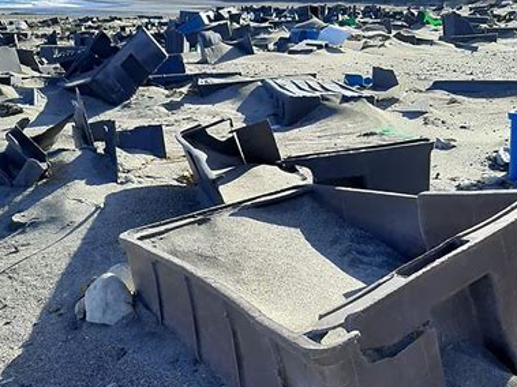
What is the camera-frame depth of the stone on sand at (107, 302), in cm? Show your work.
Opposite edges: (107, 272), (107, 326)
Real size parallel to the image plane ≈ 29.7 cm
Size in pixels = 326 − 272 = 54 px
Focal length ≈ 680 px
Distance = focal length × real size ÷ size in pixels = 680 × 29.7 ÷ 54 = 374.0 cm
